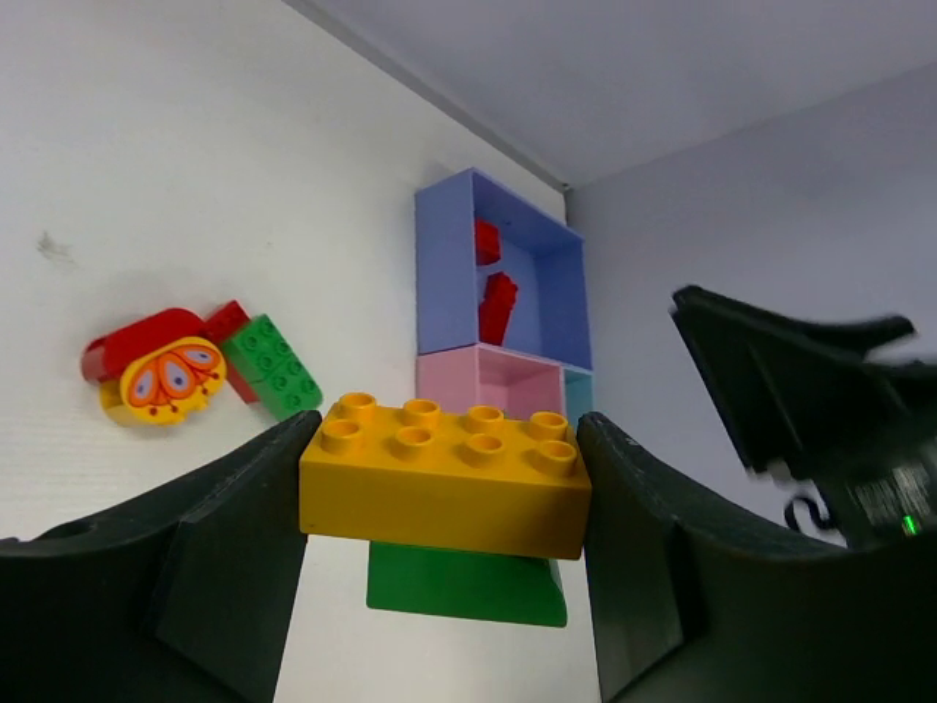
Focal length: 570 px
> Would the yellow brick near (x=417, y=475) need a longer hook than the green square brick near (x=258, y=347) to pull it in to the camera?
No
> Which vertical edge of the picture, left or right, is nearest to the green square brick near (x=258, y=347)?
Left
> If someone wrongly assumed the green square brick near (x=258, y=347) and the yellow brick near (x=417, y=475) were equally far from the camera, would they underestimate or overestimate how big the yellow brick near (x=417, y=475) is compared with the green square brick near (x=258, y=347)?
Overestimate
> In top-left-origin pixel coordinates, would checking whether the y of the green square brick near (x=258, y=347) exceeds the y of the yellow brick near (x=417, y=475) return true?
No
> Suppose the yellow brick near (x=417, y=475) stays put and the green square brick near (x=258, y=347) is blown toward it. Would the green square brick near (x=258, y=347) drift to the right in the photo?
Yes
